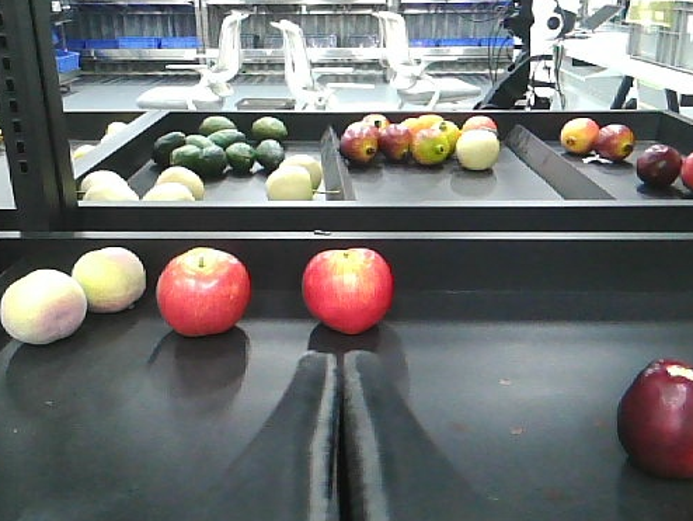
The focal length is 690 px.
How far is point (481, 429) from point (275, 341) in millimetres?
245

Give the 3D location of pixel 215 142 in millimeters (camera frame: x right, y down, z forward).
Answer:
(-271, -243, 1421)

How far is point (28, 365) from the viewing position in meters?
0.695

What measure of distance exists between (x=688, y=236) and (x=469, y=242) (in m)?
0.258

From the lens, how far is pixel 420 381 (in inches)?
26.43

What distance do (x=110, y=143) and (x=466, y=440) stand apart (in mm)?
959

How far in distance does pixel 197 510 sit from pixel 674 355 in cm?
73.3

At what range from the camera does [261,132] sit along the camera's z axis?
1.511 m

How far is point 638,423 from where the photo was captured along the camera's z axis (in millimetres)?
527

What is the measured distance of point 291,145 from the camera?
1.577m

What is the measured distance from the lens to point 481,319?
2.601ft

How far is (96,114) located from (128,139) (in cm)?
34.5

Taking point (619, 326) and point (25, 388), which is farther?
point (619, 326)

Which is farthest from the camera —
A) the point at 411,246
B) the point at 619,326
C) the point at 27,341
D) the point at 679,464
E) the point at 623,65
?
the point at 623,65

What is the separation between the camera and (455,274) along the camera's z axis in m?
0.858

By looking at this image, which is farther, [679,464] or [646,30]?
[646,30]

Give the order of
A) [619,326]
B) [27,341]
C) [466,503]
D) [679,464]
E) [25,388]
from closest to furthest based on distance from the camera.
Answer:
[466,503] → [679,464] → [25,388] → [27,341] → [619,326]

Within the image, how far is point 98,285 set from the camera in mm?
771

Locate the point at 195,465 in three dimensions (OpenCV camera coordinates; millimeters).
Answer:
(-119, 161, 556)

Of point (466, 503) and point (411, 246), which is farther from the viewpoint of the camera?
point (411, 246)

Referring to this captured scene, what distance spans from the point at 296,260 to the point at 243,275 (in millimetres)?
110

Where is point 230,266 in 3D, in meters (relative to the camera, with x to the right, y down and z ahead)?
(-0.124, 0.006, 0.740)

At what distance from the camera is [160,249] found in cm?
84.0
